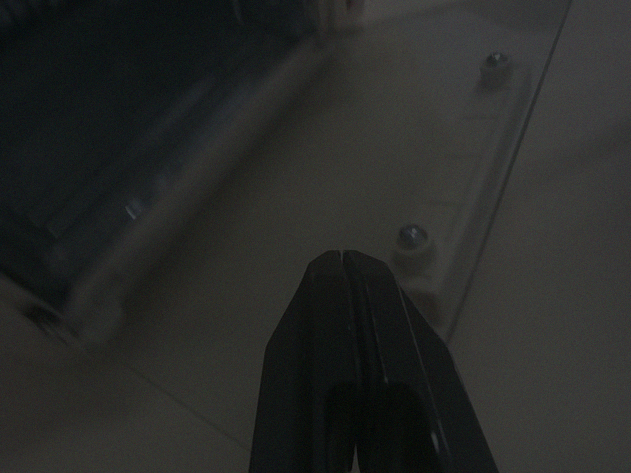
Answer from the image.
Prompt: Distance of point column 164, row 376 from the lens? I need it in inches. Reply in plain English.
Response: 6.7 inches.

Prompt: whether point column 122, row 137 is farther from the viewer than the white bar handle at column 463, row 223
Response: Yes.

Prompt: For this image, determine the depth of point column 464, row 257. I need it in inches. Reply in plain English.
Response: Approximately 6.2 inches.

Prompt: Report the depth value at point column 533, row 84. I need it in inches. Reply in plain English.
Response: Close to 10.0 inches.

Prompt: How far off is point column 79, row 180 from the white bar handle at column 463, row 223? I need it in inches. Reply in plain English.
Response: About 8.0 inches apart.

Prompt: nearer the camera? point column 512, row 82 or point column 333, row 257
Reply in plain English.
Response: Point column 333, row 257, by the look of it.

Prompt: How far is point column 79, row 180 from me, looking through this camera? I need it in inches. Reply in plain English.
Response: It's 8.6 inches away.

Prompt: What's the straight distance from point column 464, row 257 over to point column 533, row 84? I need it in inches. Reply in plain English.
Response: Approximately 6.6 inches.

